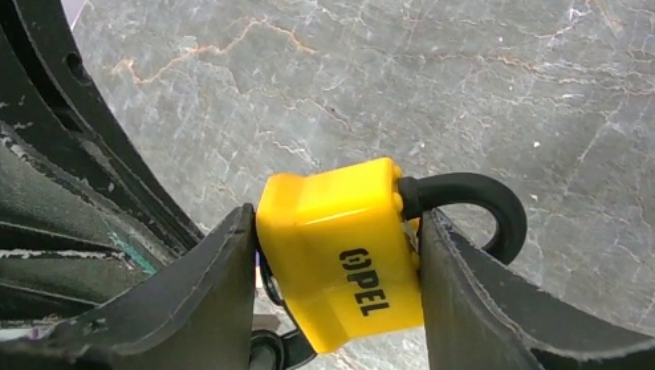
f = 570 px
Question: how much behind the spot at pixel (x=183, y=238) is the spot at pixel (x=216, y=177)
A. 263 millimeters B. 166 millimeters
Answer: A

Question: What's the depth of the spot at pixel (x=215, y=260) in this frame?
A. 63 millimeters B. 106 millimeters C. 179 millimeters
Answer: B

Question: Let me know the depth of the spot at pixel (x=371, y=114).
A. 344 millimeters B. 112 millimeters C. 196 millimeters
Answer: A

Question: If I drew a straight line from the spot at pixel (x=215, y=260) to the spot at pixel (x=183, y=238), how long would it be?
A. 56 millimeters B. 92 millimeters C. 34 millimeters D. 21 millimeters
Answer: A

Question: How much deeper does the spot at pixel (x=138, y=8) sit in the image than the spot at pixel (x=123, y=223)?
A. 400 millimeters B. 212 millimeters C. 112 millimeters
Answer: A

